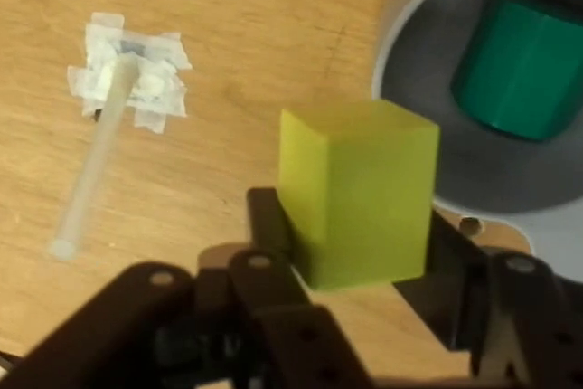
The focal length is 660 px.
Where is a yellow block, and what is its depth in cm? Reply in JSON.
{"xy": [374, 198], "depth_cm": 13.2}
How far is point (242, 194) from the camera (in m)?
0.284
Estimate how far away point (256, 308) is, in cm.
10.7
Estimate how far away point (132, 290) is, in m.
0.115
